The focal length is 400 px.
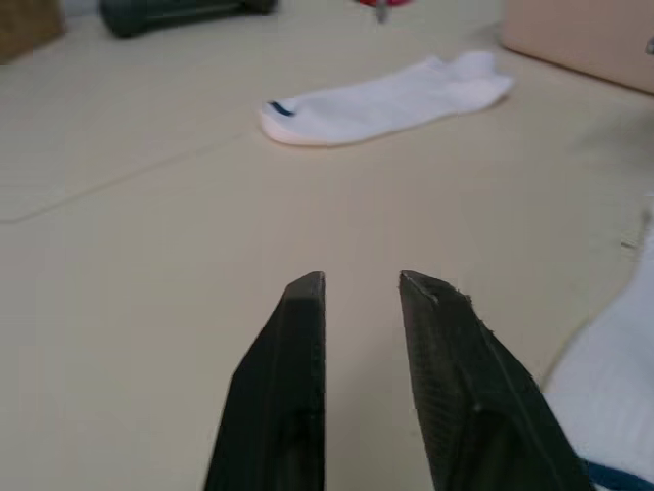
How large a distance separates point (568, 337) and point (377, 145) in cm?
18.5

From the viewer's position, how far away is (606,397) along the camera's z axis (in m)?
0.161

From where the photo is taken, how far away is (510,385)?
6.1 cm

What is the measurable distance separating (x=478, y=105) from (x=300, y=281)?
1.041 ft

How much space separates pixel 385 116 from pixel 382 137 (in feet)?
0.097

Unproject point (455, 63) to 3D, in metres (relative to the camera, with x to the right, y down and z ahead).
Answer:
(0.121, -0.172, 0.383)

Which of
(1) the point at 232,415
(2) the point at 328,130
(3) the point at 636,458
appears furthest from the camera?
(2) the point at 328,130

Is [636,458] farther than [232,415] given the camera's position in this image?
Yes

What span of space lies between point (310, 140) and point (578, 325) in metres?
0.210

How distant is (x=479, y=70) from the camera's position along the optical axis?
1.209 feet

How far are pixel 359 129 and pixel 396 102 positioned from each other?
0.056 metres

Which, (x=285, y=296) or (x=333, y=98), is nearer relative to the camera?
(x=285, y=296)

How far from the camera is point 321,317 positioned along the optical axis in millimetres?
72

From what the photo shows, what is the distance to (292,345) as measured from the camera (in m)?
0.066

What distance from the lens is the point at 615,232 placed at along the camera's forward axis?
0.231 m

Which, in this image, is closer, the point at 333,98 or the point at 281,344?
the point at 281,344

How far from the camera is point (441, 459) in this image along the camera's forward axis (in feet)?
0.223

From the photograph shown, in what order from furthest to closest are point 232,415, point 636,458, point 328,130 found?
point 328,130
point 636,458
point 232,415

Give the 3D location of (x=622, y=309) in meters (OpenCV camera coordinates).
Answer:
(0.142, 0.032, 0.192)

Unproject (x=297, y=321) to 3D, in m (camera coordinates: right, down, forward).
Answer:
(-0.005, 0.014, 0.071)

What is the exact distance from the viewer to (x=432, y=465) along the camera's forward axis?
2.88 inches

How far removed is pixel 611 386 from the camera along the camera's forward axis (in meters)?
0.165
